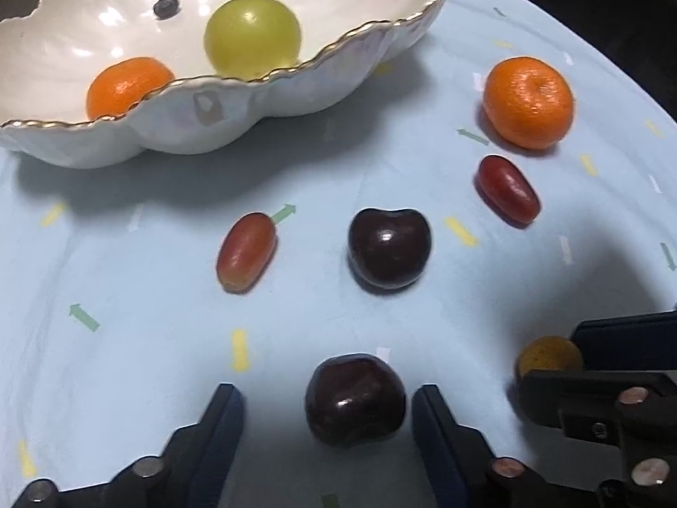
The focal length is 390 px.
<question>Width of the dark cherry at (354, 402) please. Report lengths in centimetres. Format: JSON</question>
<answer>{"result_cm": 2.9}</answer>
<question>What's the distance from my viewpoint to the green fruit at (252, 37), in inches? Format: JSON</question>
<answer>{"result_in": 5.8}</answer>
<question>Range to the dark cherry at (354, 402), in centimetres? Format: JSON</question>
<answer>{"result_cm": 10.5}</answer>
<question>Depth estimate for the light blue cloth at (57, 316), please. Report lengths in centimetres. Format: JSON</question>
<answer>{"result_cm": 13.5}</answer>
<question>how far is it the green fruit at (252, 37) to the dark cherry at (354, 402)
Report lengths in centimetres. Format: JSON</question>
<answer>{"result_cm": 15.6}</answer>
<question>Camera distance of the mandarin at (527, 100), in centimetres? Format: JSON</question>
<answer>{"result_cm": 14.5}</answer>
